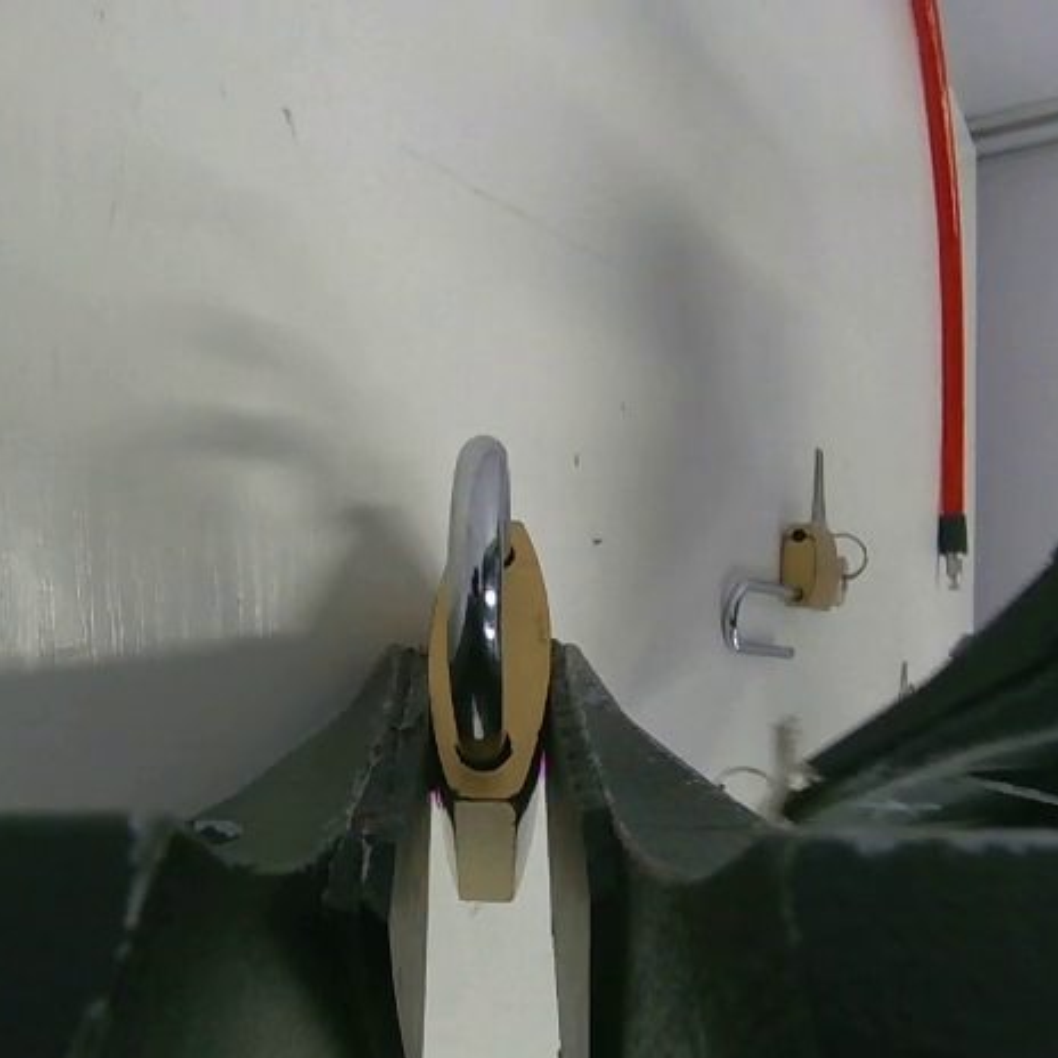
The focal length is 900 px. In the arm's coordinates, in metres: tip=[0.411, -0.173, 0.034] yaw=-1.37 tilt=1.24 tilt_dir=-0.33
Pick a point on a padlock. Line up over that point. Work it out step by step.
Padlock: at (489, 685)
Where the gripper would land: (415, 661)
Offset right in the image: about -0.029 m, after correcting for the viewing angle (in raw pixels, the point is right of the landing spot)
Offset up in the image: about -0.001 m
Image right, in the arm's axes = (cos(yaw), sin(yaw)) = (cos(-1.37), sin(-1.37)) = (0.199, -0.980)
Image up, in the arm's axes = (-sin(yaw), cos(yaw)) = (0.980, 0.199)
Move = offset right * image right + offset up * image up = -0.029 * (0.199, -0.980) + (-0.001) * (0.980, 0.199) = (-0.007, 0.028) m
New position = tip + move = (0.411, -0.173) + (-0.007, 0.028) = (0.404, -0.145) m
Distance to move = sqrt((-0.007)^2 + 0.028^2) = 0.029 m
Lined up to begin with (within 0.02 m)? 0.029 >= 0.02, so no
